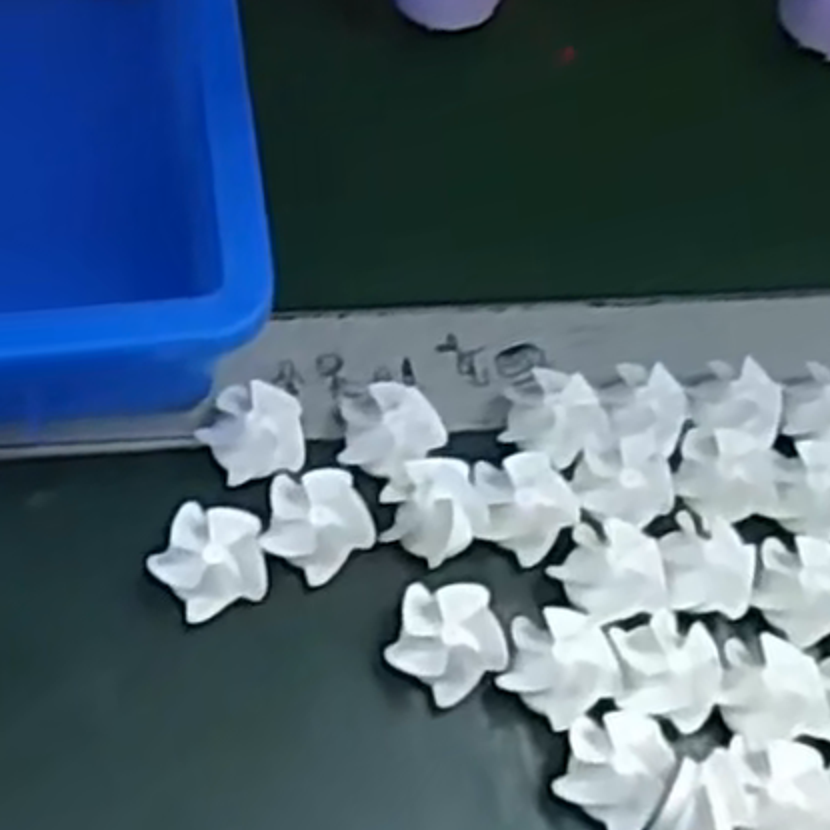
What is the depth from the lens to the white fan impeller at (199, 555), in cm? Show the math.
Edge pixels: (193, 501), (193, 624)
Actual size parallel to the image plane ≈ 3.8 cm
Apparent size = 624 − 501 = 123 px
Focal length ≈ 1330 px
Depth = focal length × actual size / apparent size = 1330 × 3.8 / 123 = 41.1 cm
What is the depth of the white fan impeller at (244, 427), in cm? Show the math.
Edge pixels: (195, 433), (304, 433)
Actual size parallel to the image plane ≈ 3.5 cm
Apparent size = 304 − 195 = 109 px
Depth = focal length × actual size / apparent size = 1330 × 3.5 / 109 = 42.7 cm
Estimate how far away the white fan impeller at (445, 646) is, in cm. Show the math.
Edge pixels: (446, 584), (445, 708)
Actual size parallel to the image plane ≈ 3.7 cm
Apparent size = √((446 − 445)² + (708 − 584)²) = 124 px
Depth = focal length × actual size / apparent size = 1330 × 3.7 / 124 = 39.7 cm
